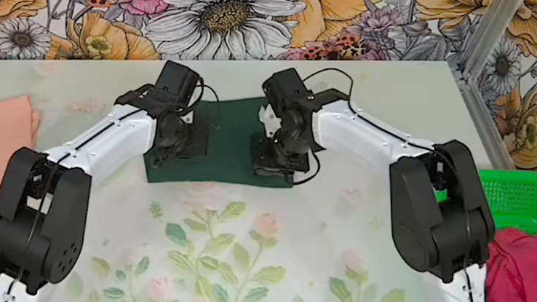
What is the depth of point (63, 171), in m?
0.60
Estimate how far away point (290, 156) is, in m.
0.90
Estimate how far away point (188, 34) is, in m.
1.21
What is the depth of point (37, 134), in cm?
112.2
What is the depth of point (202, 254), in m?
0.95
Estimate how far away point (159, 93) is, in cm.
83.2
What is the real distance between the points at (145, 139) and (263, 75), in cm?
25.5
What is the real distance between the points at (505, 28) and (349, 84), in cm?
56.0
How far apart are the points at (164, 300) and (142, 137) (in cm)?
32.4
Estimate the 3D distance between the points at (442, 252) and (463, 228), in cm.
3.5
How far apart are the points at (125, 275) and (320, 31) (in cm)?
66.2
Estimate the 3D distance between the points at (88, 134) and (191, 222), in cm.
38.7
